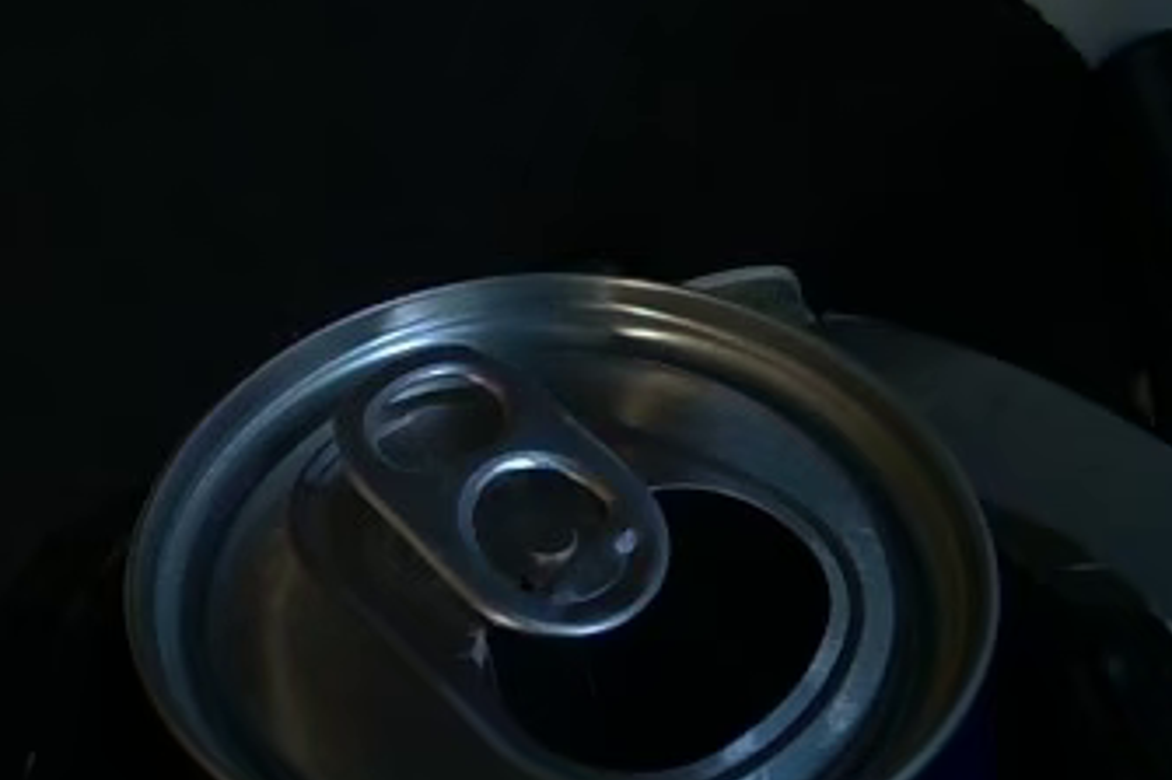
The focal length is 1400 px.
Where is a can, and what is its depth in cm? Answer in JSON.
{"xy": [565, 606], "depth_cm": 7.8}
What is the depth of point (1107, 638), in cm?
7.7
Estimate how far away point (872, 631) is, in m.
0.078
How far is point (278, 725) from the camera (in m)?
0.078
